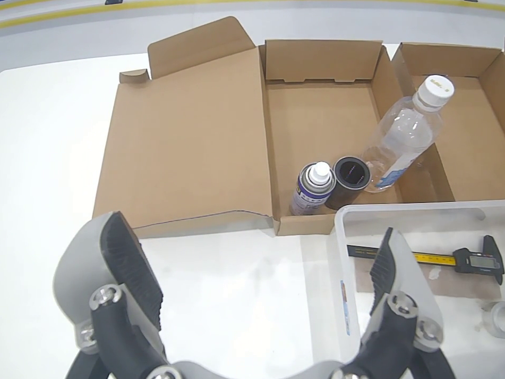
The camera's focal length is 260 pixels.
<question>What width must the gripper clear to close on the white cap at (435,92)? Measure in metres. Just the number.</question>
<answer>0.029</answer>
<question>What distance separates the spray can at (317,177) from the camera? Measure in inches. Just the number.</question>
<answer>11.4</answer>
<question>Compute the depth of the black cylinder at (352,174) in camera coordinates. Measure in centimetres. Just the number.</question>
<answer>34.4</answer>
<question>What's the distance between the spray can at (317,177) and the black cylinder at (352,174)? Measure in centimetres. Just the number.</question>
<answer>8.3</answer>
